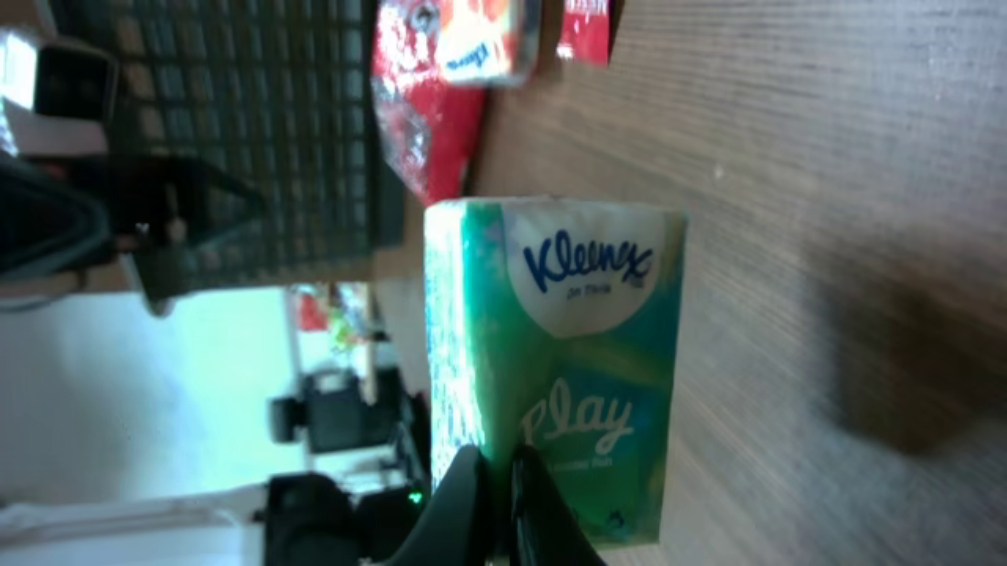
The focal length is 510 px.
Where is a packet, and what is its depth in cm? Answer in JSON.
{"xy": [554, 272], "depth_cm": 8.5}
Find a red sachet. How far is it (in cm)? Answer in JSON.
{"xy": [582, 46], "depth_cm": 19.9}
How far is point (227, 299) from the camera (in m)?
2.45
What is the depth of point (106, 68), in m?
0.30
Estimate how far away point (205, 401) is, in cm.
256.5
